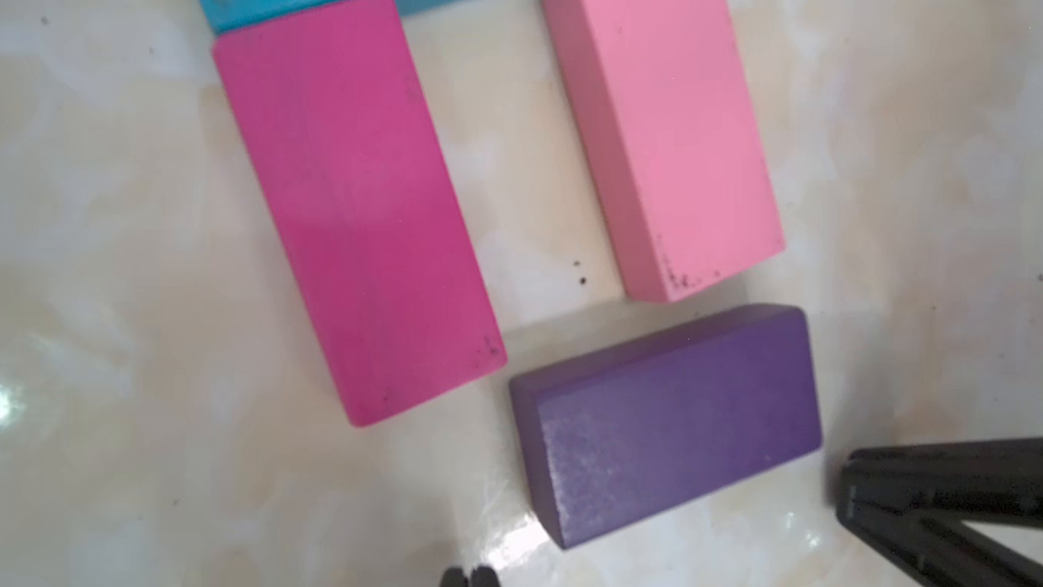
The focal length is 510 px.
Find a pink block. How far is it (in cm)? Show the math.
Position in the image: (319, 73)
Opposite edges: (279, 234), (448, 178)
Apparent size = sqrt((448 - 279)**2 + (234 - 178)**2) = 178 px
Physical size ~ 2.8 cm
Depth = focal length * physical size / apparent size = 510 * 2.8 / 178 = 8.0 cm
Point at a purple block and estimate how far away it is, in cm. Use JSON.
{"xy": [654, 420], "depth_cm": 9.7}
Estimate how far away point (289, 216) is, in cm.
7.9
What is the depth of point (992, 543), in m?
0.108
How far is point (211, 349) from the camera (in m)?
0.091
